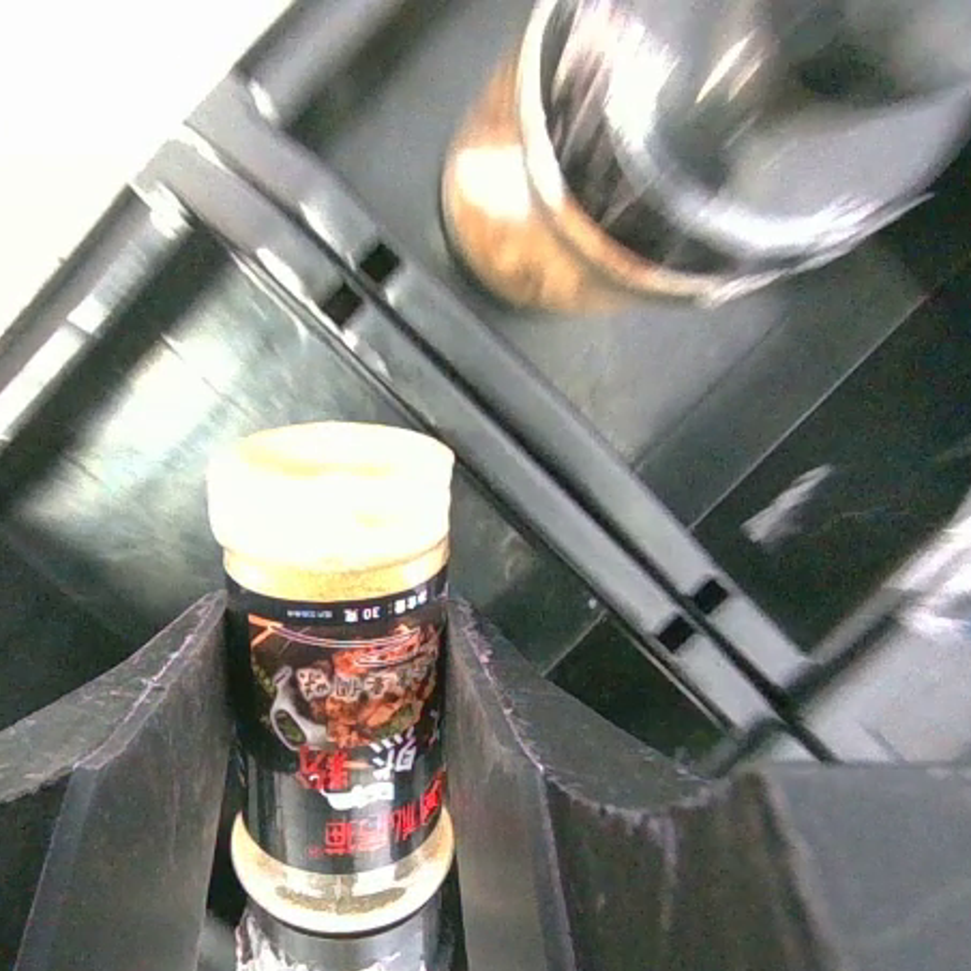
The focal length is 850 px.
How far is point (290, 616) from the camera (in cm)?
11.7
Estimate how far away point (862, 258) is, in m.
0.225
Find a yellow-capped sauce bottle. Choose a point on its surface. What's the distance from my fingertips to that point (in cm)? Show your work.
Where the fingertips would meet: pixel (337, 615), depth ≈ 14.9 cm
Yellow-capped sauce bottle: pixel (324, 509), depth ≈ 11.3 cm
Ahead = object depth - fingertip depth = 11.3 - 14.9 = -3.6 cm
Right of the fingertips ≈ 0.0 cm
Down from the fingertips ≈ -1.9 cm
Straight-line distance = √(ahead² + right² + down²) = √((-3.6)² + 0.0² + (-1.9)²) = 4.1 cm
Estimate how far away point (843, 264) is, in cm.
22.6
